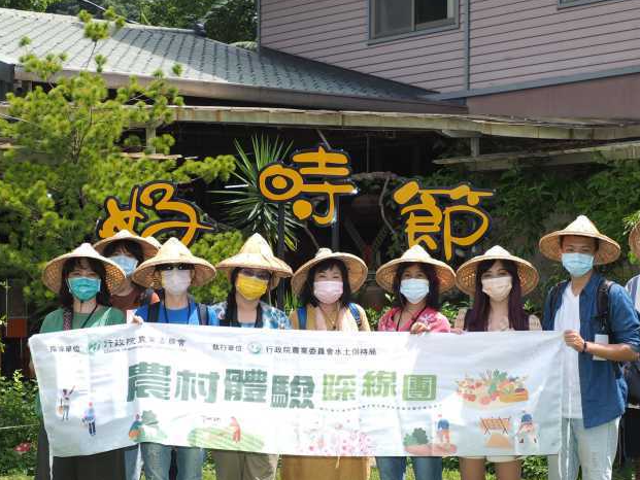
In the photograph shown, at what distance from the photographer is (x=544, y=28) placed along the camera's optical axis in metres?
15.3

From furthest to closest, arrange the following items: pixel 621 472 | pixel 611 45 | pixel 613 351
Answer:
pixel 611 45, pixel 621 472, pixel 613 351

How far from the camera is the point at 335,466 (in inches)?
281

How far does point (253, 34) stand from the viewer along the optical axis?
3370cm

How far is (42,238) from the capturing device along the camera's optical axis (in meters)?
10.5

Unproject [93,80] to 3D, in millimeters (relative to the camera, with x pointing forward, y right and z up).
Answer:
(10470, -1896, 1332)

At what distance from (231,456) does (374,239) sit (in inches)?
336

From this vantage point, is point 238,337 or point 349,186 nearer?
point 238,337

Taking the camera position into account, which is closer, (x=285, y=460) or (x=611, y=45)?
(x=285, y=460)

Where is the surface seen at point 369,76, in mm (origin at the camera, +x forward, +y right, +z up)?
(17343, 693, 2283)

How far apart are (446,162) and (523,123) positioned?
1.06 meters

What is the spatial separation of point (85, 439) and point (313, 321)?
4.84 ft

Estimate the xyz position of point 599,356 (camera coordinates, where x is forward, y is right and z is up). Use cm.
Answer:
(660, 150, -63)

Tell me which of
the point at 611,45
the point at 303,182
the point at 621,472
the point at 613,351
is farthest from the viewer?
the point at 611,45

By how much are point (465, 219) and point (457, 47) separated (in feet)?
17.8

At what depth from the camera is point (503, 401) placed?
6873mm

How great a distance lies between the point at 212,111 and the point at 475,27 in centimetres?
509

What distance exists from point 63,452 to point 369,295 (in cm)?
733

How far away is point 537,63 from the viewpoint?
15.3 meters

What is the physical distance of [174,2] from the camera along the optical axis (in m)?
35.2

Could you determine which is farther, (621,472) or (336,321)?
(621,472)

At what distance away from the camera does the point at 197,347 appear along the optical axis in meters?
6.88

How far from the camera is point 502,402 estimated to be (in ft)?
22.6
